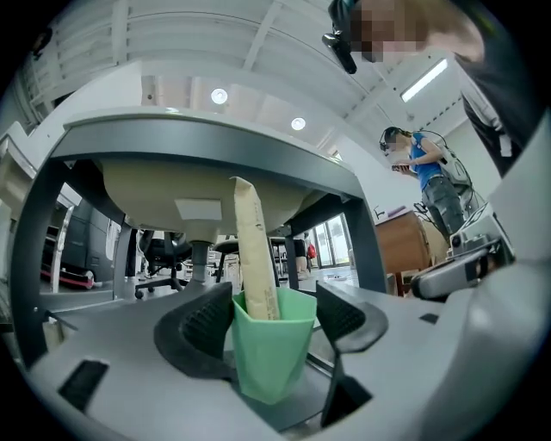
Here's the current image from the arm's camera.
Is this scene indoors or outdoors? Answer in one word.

Indoors

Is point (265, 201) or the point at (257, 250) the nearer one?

point at (257, 250)

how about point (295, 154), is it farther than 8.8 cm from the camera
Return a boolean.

true

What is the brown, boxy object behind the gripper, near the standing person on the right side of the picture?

A brown box or cabinet

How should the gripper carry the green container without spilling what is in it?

Grip it gently by its sides and keep it upright.

